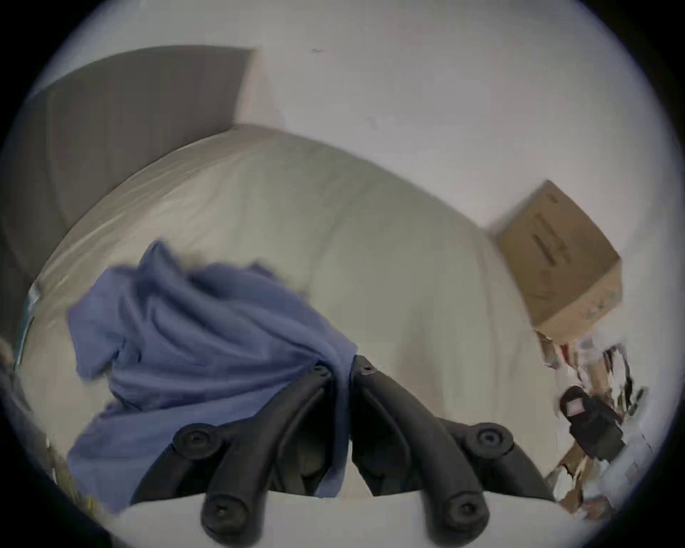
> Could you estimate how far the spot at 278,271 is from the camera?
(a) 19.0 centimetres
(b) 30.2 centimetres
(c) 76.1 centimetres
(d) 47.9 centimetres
(b) 30.2 centimetres
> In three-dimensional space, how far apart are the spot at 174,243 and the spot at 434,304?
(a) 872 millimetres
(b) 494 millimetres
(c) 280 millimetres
(b) 494 millimetres
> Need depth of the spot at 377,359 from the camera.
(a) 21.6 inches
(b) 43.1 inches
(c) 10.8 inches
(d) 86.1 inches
(c) 10.8 inches
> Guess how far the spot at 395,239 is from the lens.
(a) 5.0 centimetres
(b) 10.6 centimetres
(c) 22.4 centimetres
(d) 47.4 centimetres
(d) 47.4 centimetres
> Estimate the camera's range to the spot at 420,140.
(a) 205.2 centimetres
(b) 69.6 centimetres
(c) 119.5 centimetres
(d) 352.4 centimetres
(b) 69.6 centimetres
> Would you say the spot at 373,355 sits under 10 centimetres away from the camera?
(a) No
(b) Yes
(a) No
